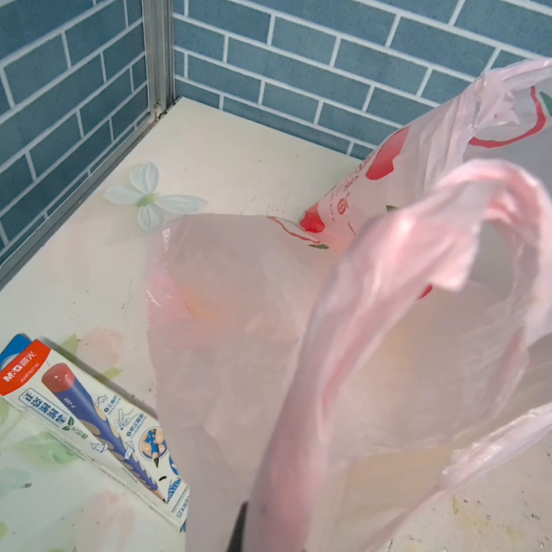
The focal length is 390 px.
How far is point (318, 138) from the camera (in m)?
0.615
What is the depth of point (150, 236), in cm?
43.6
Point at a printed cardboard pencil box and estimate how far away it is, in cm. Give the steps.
Location: (95, 421)
Endpoints: (1, 352), (188, 488)
Apparent span = sqrt((188 - 1)^2 + (488 - 352)^2) = 231 px
True span ≈ 18.6 cm
Distance = focal length * true span / apparent span = 390 * 18.6 / 231 = 31.4 cm
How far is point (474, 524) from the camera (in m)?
0.312
